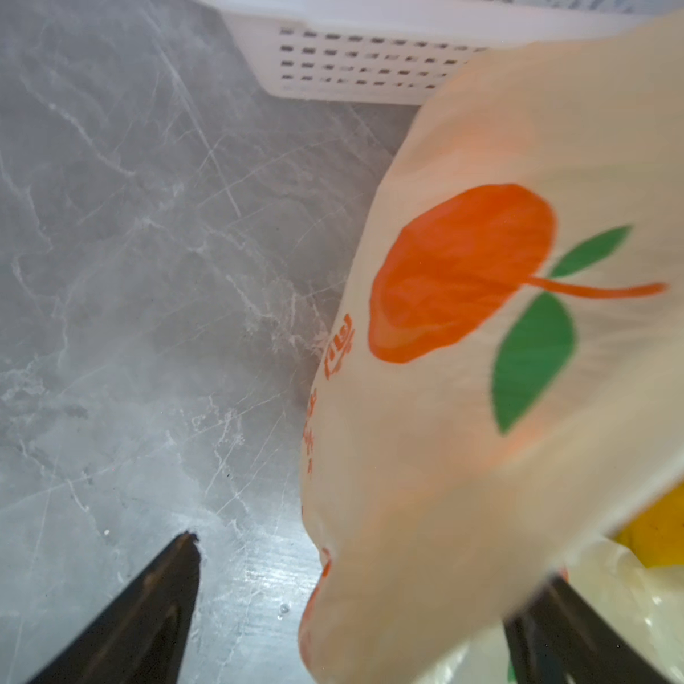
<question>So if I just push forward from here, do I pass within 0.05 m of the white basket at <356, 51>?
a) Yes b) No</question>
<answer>b) No</answer>
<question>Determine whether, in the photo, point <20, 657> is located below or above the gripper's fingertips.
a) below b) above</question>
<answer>a) below</answer>
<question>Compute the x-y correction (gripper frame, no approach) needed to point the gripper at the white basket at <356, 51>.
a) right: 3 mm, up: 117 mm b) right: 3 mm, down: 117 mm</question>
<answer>a) right: 3 mm, up: 117 mm</answer>
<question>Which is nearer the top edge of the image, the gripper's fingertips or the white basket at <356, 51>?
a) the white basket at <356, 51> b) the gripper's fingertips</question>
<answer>a) the white basket at <356, 51></answer>
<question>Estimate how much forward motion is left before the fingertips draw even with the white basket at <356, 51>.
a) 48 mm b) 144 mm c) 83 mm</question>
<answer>b) 144 mm</answer>
